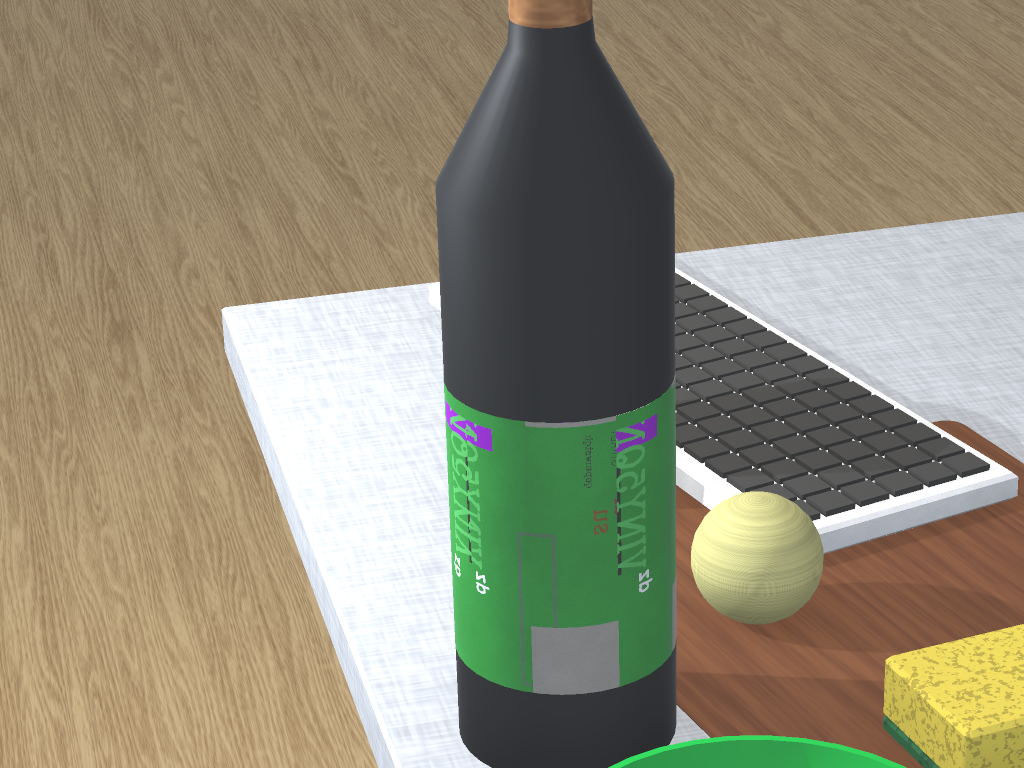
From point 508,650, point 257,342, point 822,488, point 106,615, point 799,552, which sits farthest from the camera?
point 106,615

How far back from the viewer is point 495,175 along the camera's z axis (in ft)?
3.031

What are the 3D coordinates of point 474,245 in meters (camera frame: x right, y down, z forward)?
(-0.013, -0.050, 0.932)

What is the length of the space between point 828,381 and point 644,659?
339 mm

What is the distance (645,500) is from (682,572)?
0.638 feet

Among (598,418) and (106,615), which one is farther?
(106,615)

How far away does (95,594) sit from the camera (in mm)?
2835

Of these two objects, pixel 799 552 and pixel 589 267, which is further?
pixel 799 552

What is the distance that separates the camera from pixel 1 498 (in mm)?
3054

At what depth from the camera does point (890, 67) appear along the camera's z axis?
175.55 inches

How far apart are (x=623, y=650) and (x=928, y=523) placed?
0.257 meters

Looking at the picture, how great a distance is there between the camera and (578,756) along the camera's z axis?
3.306 ft

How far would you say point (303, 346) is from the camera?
4.624 feet

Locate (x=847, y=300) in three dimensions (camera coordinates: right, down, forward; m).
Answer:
(0.186, -0.046, 1.446)

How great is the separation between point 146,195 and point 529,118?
3122mm

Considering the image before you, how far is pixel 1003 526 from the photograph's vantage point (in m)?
1.195

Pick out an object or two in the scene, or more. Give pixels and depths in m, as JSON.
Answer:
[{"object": "bottle", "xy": [560, 406], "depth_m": 0.946}]

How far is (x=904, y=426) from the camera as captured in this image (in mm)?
1259
